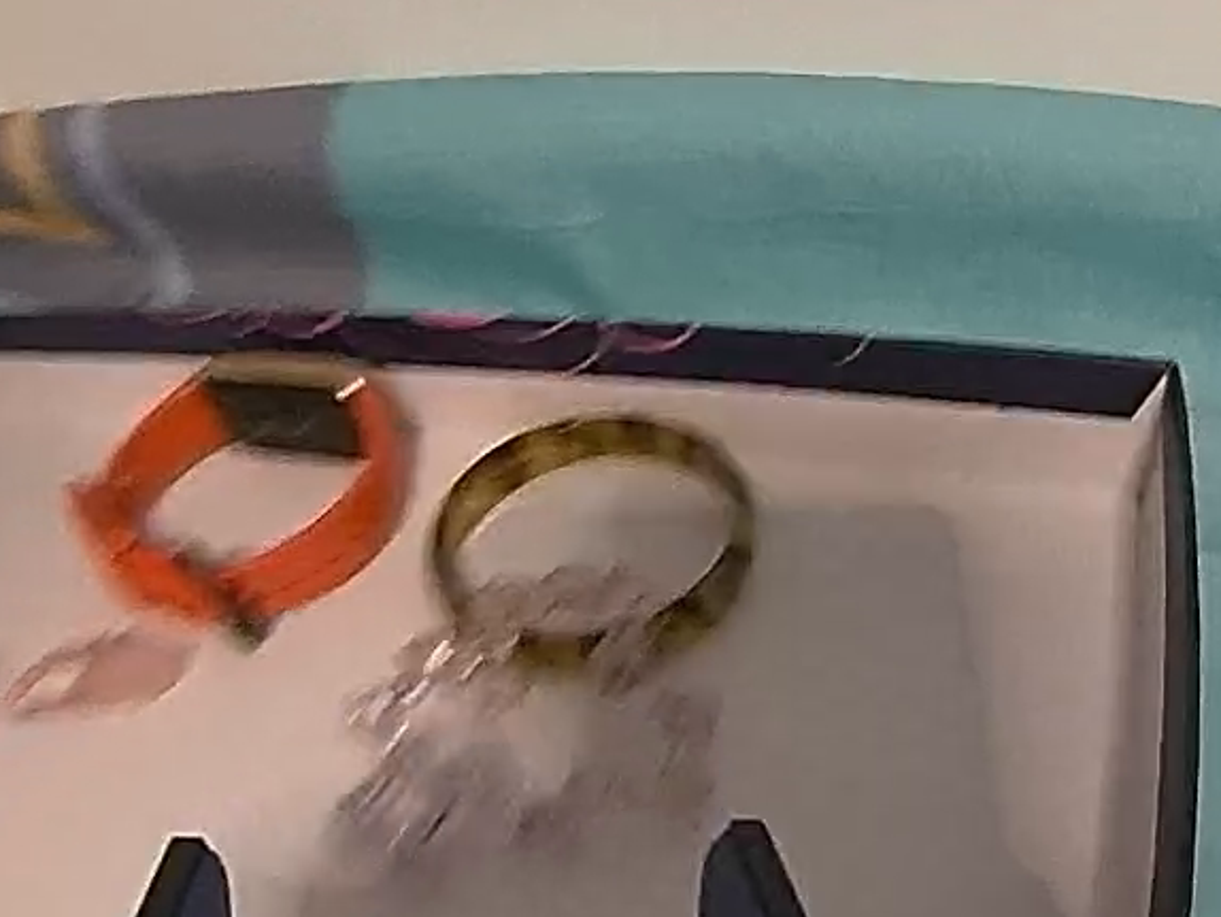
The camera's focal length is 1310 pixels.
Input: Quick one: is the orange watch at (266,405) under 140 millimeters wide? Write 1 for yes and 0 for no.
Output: 1
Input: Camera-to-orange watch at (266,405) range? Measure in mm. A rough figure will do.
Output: About 279 millimeters
